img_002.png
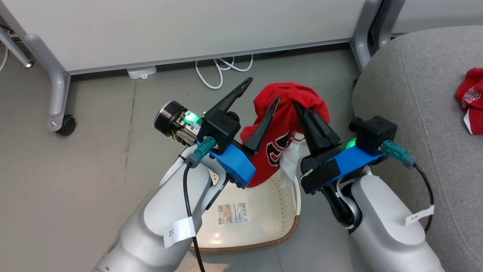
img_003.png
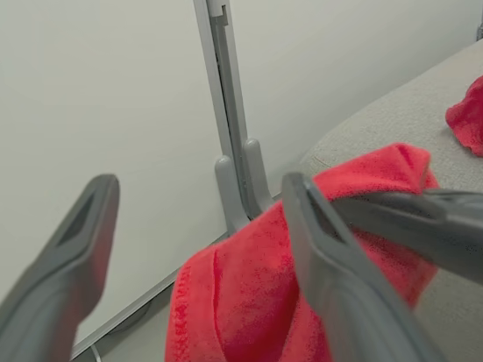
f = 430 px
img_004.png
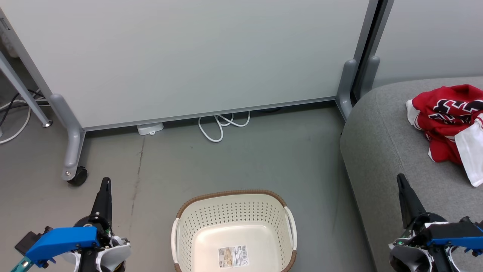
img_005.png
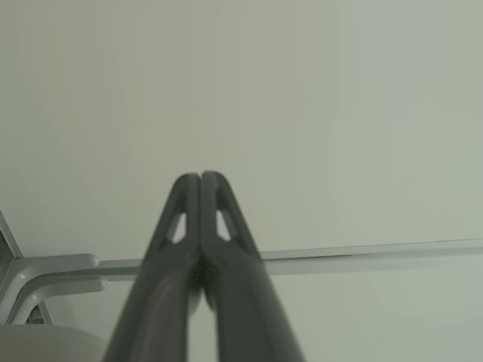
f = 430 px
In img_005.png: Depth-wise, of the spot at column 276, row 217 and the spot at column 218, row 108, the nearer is the spot at column 218, row 108.
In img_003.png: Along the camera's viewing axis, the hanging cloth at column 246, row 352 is 4.9 inches out.
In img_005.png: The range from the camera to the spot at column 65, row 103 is 27.0 inches.
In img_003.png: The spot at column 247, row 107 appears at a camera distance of 32.5 inches.
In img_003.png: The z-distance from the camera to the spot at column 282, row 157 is 37.2 inches.
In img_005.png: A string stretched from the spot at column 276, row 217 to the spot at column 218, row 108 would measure 10.4 inches.
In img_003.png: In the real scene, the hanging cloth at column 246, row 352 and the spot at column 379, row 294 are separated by 2.4 inches, point to point.
